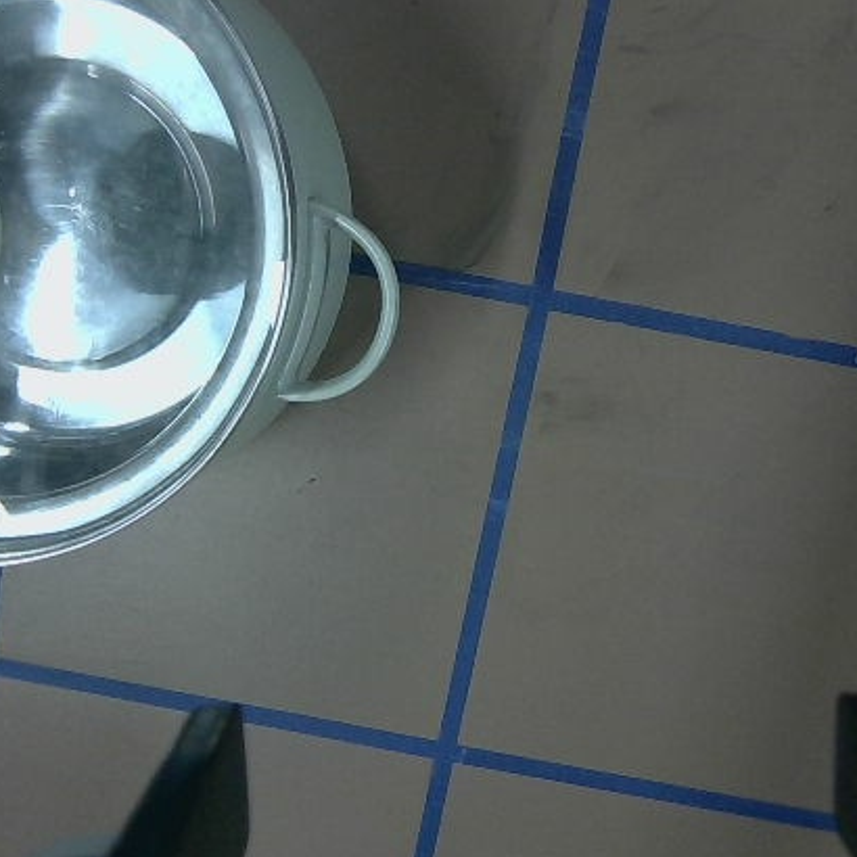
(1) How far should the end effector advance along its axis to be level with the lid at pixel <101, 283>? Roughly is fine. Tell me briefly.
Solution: About 22cm, forward only.
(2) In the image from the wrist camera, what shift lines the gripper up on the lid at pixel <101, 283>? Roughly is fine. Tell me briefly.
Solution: 15cm left and 7cm up should do it.
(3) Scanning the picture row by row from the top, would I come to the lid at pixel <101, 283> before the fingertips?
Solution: Yes.
